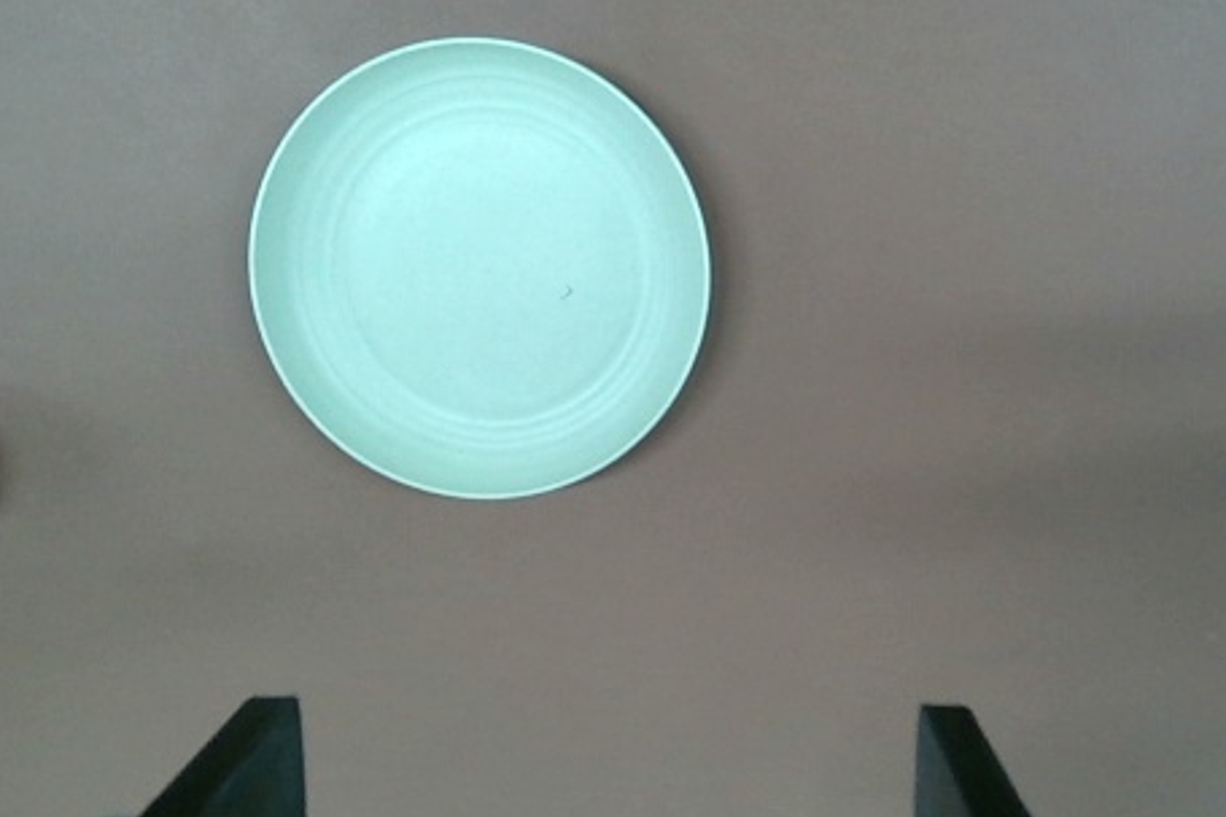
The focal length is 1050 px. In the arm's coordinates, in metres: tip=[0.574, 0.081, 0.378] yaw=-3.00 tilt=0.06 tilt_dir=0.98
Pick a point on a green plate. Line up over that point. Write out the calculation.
Green plate: pixel (480, 262)
Where the gripper would land: (687, 351)
Offset right in the picture ≈ -0.105 m
Offset up in the picture ≈ 0.043 m
Picture right, in the arm's axes = (cos(yaw), sin(yaw)) = (cos(-3.00), sin(-3.00)) = (-0.990, -0.141)
Picture up, in the arm's axes = (-sin(yaw), cos(yaw)) = (0.141, -0.990)
Move = offset right × picture right + offset up × picture up = -0.105 × (-0.990, -0.141) + 0.043 × (0.141, -0.990) = (0.110, -0.028) m
New position = tip + move = (0.574, 0.081) + (0.110, -0.028) = (0.684, 0.053) m
Length of the move = √(0.110² + (-0.028)²) = 0.114 m
Lined up before moving (within 0.02 m)? 0.114 ≥ 0.02, so no
